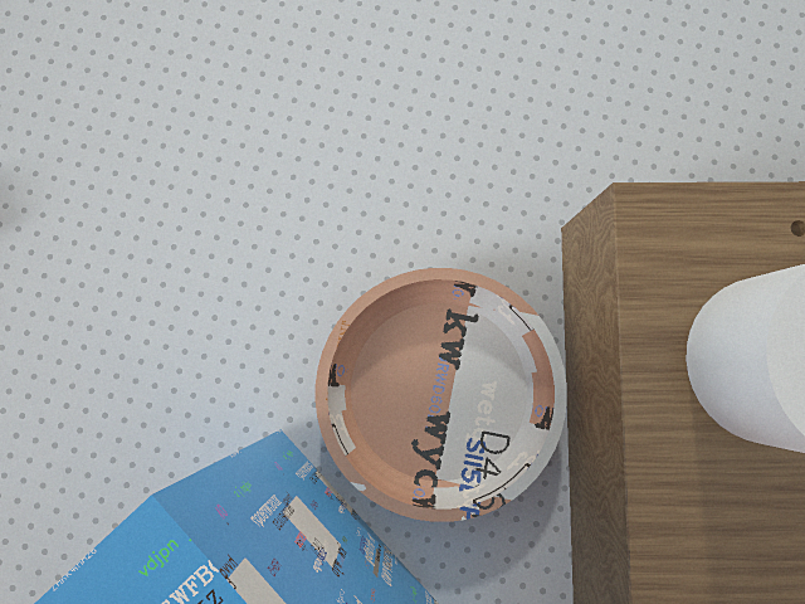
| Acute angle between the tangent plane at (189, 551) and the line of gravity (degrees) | 89° |
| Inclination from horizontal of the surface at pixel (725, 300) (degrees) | 90° |
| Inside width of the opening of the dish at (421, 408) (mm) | 86mm |
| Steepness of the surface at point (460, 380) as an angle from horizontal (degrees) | 0° |
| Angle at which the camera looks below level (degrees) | 84° |
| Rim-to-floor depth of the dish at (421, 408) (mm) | 14mm |
